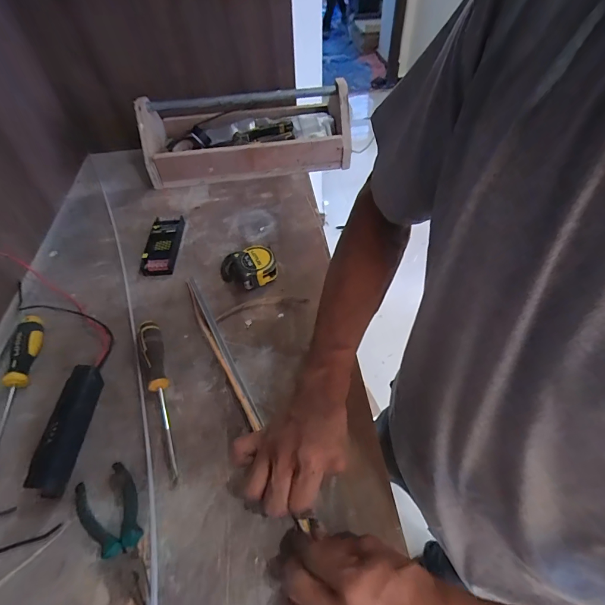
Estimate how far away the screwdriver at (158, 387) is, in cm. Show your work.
Edges: (147, 321), (172, 485)
True span across the line of sight: about 21.4 cm
Span in the image = sqrt((172 - 147)^2 + (485 - 321)^2) = 166 px
Focal length: about 350 px
Distance from the camera = focal length * true span / span in the image = 350 * 21.4 / 166 = 45.1 cm
